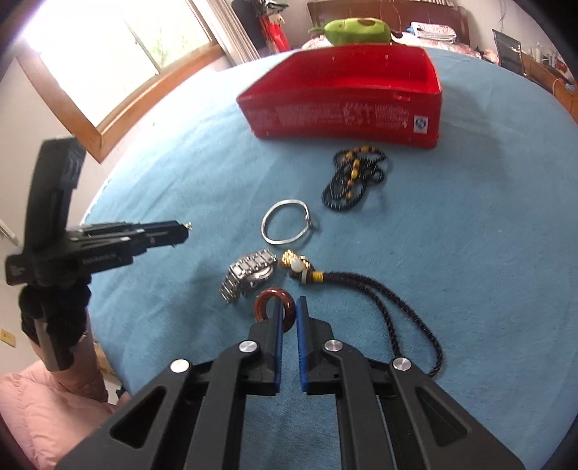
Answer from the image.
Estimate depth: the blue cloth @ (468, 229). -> About 140 millimetres
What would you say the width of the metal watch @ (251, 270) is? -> About 27 millimetres
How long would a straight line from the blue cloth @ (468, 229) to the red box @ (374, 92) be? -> About 152 millimetres
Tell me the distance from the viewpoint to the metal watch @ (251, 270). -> About 171 millimetres
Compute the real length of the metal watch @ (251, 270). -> About 56 millimetres
